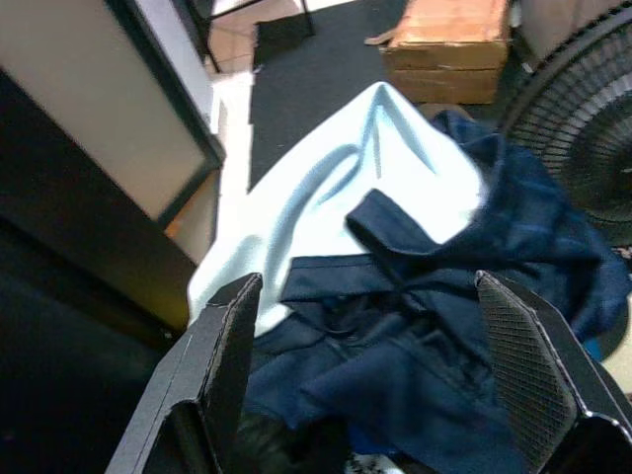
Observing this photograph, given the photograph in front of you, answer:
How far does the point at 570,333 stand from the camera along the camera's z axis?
3.16 inches

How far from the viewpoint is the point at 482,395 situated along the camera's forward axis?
0.841 ft

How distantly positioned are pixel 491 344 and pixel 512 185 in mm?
137

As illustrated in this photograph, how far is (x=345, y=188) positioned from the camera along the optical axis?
10.08 inches

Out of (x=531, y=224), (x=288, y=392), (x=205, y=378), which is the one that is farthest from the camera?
(x=288, y=392)

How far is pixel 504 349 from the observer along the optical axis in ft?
0.317

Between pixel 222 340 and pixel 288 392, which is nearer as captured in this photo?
pixel 222 340

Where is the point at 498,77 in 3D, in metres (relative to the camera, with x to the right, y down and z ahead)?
(0.461, -0.424, 1.045)

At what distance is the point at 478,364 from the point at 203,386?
0.228 metres

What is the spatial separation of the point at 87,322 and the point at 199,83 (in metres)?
1.004

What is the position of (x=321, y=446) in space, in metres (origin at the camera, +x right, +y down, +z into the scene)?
(0.000, 0.141, 0.275)

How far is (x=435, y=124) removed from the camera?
0.283 m

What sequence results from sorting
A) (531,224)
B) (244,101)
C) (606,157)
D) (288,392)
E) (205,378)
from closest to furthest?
(205,378)
(531,224)
(288,392)
(606,157)
(244,101)

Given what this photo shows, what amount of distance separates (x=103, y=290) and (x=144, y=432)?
0.282m

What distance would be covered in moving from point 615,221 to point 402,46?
29.40 inches

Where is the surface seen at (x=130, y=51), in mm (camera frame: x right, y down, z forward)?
(-420, -415, 881)

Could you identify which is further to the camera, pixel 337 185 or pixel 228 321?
pixel 337 185

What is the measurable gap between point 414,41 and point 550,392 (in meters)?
1.121

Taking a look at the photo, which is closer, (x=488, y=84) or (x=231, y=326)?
(x=231, y=326)

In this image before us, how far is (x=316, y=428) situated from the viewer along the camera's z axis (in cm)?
27.4

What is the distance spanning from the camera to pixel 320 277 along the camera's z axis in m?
0.250

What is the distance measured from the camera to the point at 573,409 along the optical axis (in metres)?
0.067

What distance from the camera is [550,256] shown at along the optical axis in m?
0.221
